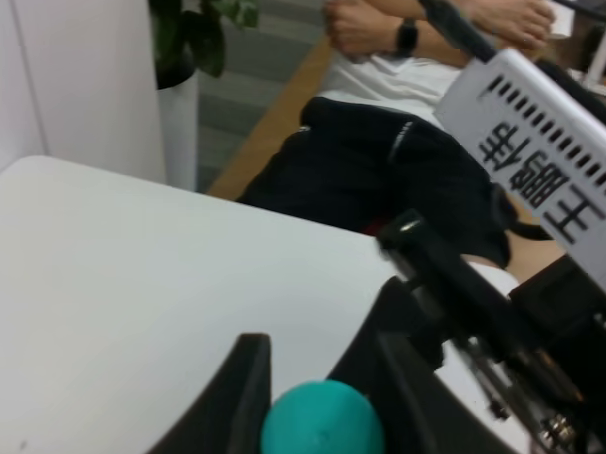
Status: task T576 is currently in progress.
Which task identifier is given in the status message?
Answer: The task identifier is T576.
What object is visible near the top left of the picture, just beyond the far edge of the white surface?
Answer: A potted plant
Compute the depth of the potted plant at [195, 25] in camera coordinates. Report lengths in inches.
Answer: 39.5 inches.
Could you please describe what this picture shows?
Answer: The picture shows a white tabletop with a round teal object between black gripper fingers in the foreground, while a person wearing dark shorts sits beyond the table near a leafy plant.
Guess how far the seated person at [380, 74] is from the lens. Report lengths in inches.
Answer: 35.6 inches.
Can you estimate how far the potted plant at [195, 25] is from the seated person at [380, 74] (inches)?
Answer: 12.8 inches.
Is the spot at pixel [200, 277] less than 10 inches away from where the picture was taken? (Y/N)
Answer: N.
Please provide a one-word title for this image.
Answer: Workspace
